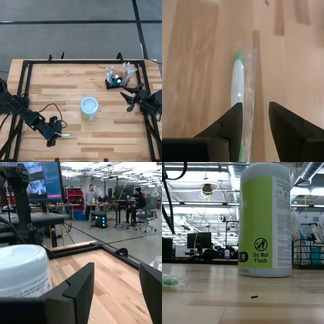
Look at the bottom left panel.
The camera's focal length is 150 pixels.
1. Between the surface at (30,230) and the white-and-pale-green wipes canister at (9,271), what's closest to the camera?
The nearer one is the white-and-pale-green wipes canister at (9,271).
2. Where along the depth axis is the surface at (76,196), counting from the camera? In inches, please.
Close to 246.8 in.
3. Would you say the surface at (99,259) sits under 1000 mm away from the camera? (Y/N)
Y
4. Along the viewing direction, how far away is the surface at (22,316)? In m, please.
About 0.038 m from the camera.
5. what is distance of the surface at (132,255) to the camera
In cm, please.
281.2 cm or so.
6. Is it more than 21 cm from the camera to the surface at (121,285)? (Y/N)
Y
